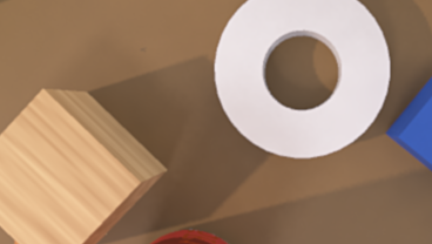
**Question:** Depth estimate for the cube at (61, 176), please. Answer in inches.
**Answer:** 9.5 in from the camera.

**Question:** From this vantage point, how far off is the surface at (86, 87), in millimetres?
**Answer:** Estimated at 291 mm.

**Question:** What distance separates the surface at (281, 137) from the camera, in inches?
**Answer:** The depth is 10.3 in.

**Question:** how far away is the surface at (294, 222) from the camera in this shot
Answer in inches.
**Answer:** About 11.0 in from the camera.

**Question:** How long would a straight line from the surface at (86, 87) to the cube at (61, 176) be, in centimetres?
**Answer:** The distance is about 6.0 cm.

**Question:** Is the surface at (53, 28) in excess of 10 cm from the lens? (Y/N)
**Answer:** Y

